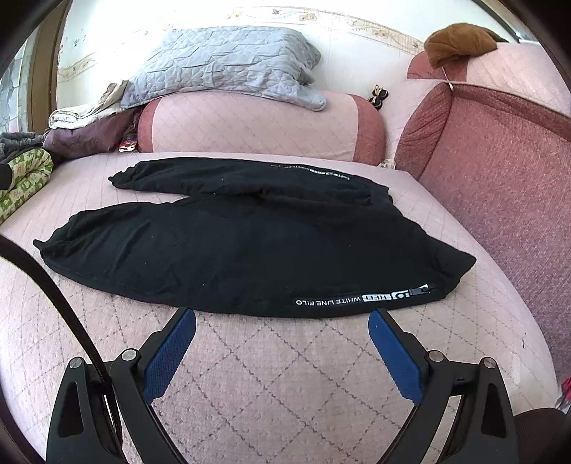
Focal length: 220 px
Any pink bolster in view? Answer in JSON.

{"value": true}

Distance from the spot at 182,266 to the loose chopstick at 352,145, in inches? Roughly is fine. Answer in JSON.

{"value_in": null}

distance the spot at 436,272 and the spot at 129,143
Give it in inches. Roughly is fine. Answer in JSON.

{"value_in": 34}

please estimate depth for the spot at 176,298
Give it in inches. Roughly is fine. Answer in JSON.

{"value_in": 7}

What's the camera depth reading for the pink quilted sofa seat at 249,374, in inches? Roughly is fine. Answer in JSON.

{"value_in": 5}

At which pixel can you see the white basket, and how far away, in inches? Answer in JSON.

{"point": null, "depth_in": null}

